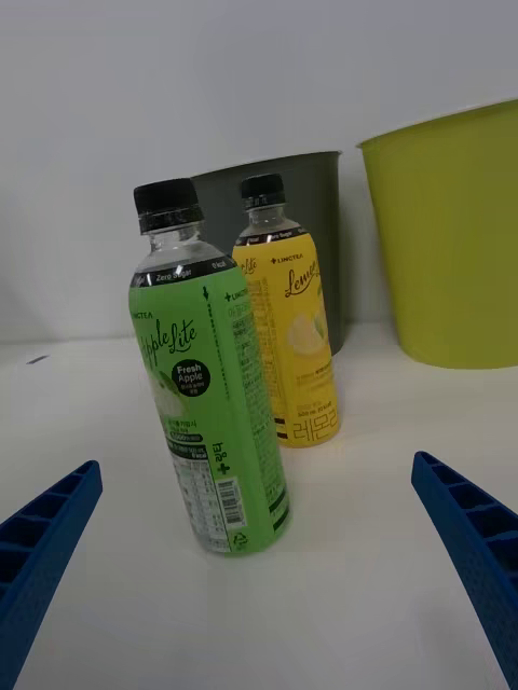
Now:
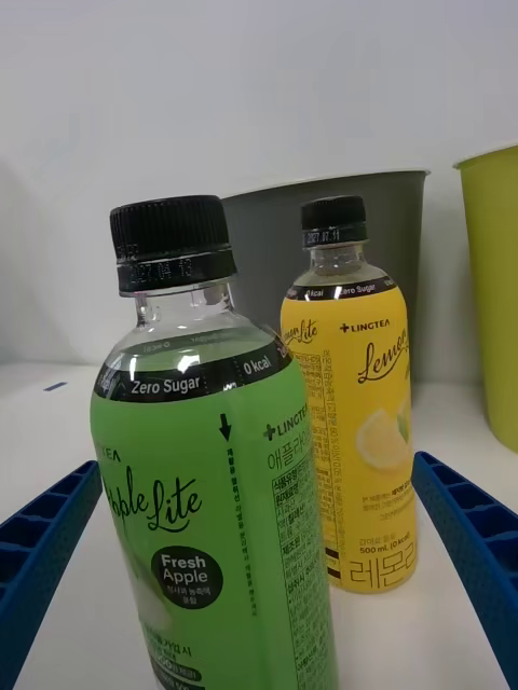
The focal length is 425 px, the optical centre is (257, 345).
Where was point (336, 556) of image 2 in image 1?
[283, 422]
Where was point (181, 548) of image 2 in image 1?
[187, 360]
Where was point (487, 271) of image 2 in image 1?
[383, 225]
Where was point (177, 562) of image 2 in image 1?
[186, 369]
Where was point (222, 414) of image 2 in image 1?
[204, 286]
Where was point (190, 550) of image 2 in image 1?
[192, 361]
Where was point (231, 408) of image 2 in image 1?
[207, 283]
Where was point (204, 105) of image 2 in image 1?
[155, 99]
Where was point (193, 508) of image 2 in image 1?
[192, 336]
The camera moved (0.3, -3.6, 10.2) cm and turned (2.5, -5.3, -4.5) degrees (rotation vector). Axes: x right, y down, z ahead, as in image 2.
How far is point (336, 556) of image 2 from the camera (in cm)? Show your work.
Match in image 1: (283, 422)
Lens distortion: small
With the camera's turn undone = (283, 422) rotated by (-2.5, 5.3, 4.5) degrees = (316, 446)
Disparity in y = 446 - 556 = -110 px
Pixels from centre = 446 - 345 = 101 px
Depth = (focal length × move down - pixels from centre × move ahead) / disparity = (425 × (-3.6) - 101 × 10.2) / (-110) = (-1530 - 1030.2) / (-110) = -2560.2 / (-110) = 23.3 cm
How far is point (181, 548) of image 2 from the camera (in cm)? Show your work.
Match in image 1: (187, 360)
Lens distortion: small
With the camera's turn undone = (187, 360) rotated by (-2.5, 5.3, 4.5) degrees = (225, 374)
Disparity in y = 374 - 548 = -174 px
Pixels from centre = 374 - 345 = 29 px
Depth = (focal length × move down - pixels from centre × move ahead) / disparity = (425 × (-3.6) - 29 × 10.2) / (-174) = (-1530 - 295.8) / (-174) = -1825.8 / (-174) = 10.5 cm
